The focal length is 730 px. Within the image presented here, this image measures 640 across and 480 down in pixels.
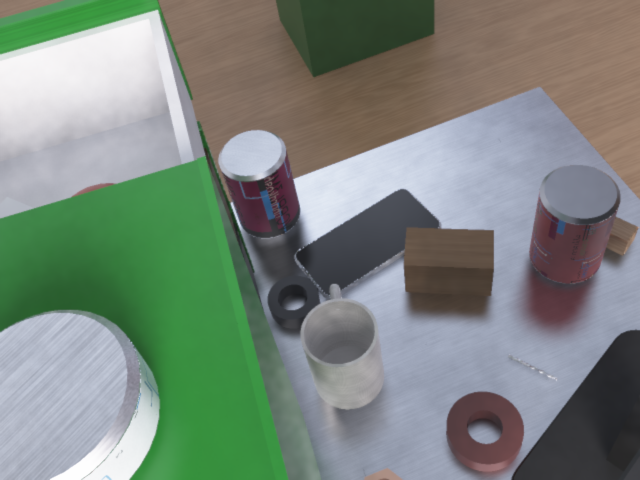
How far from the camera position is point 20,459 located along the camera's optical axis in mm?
283

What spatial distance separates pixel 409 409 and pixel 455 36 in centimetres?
154.4

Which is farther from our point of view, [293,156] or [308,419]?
[293,156]

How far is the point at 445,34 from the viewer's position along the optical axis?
80.51 inches

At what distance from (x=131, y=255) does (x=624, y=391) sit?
50.1 centimetres

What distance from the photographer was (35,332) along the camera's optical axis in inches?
12.49

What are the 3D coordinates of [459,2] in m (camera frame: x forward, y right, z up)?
(2.120, 0.405, 0.689)

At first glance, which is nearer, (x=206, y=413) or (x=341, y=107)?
(x=206, y=413)

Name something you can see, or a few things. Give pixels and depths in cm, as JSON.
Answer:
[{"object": "mug", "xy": [341, 343], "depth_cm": 74.5}, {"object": "block", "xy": [621, 236], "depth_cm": 76.0}]

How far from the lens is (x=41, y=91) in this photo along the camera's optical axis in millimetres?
572

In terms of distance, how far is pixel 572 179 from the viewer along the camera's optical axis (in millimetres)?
705

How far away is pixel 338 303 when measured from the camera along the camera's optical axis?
684 mm

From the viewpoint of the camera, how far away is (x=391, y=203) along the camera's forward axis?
84.7 centimetres

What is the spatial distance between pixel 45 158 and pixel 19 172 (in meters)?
0.024

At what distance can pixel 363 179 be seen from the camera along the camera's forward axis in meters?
0.885

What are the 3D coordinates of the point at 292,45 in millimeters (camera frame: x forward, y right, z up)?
(2104, -79, 560)

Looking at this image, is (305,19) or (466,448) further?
(305,19)

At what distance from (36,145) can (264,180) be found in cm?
23.8
